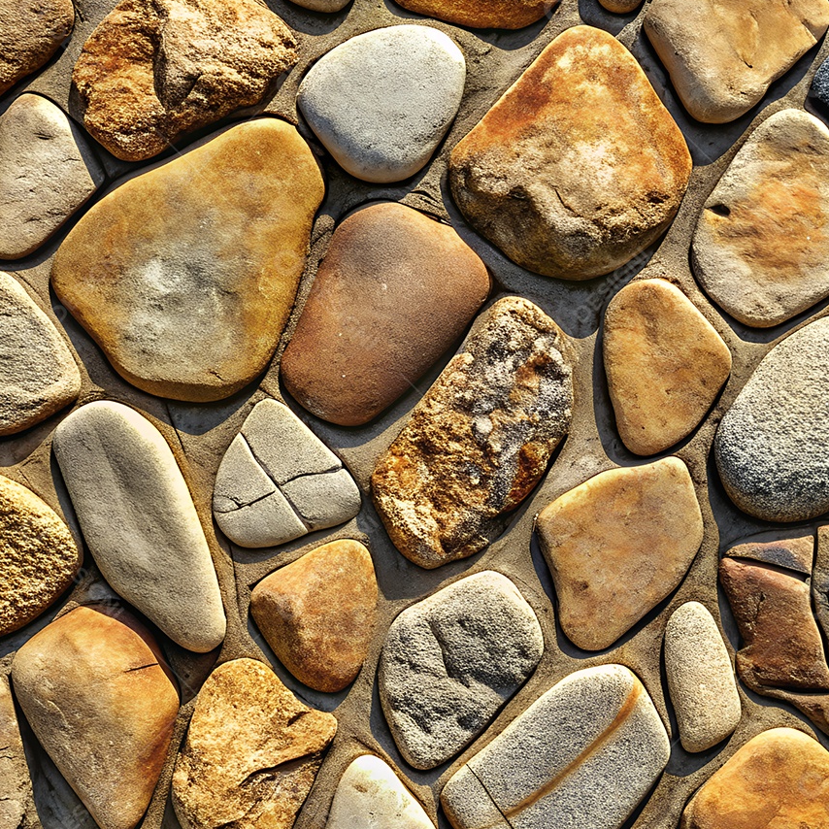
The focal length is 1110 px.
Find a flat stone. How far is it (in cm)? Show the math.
Position in the image: (196, 260)
Opposite edges: (115, 367), (296, 131)
Size in pixels = sqrt((296 - 115)^2 + (367 - 131)^2) = 297 px
Real size ≈ 22.0 cm
Depth = focal length * real size / size in pixels = 1110 * 22.0 / 297 = 82.2 cm
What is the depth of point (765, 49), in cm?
83.5
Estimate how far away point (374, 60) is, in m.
0.816
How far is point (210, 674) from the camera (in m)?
0.861
